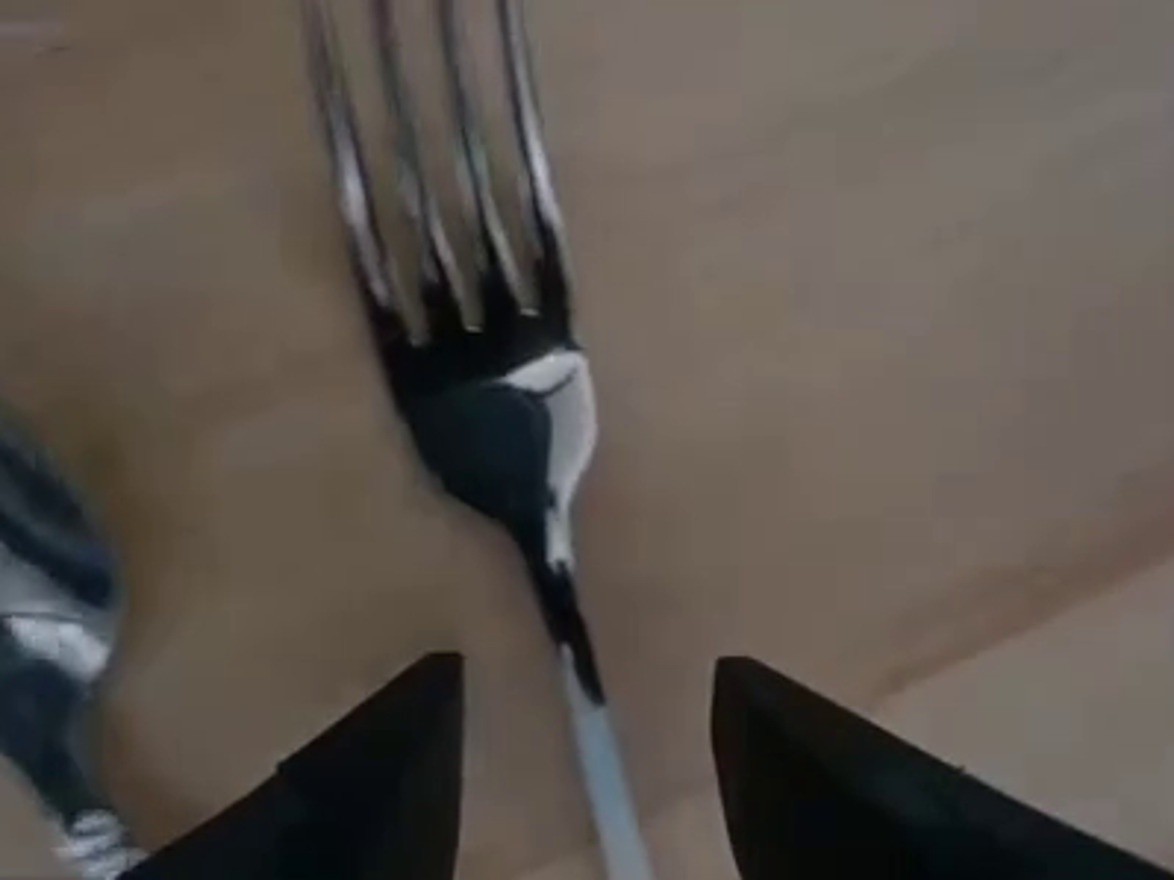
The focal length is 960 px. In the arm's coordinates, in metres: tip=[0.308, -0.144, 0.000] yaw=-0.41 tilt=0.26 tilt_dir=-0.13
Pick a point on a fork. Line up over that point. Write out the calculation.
Fork: at (504, 442)
Spot straight below the gripper: (575, 671)
Offset right in the picture ≈ -0.009 m
Offset up in the picture ≈ 0.029 m
Picture right, in the arm's axes = (cos(yaw), sin(yaw)) = (cos(-0.41), sin(-0.41)) = (0.917, -0.399)
Picture up, in the arm's axes = (-sin(yaw), cos(yaw)) = (0.399, 0.917)
Move = offset right * picture right + offset up * picture up = -0.009 * (0.917, -0.399) + 0.029 * (0.399, 0.917) = (0.003, 0.030) m
Goal = tip + move = (0.308, -0.144) + (0.003, 0.030) = (0.311, -0.114) m
Length of the move = sqrt(0.003^2 + 0.030^2) = 0.030 m
Already lined up (within 0.02 m)? 0.030 >= 0.02, so no
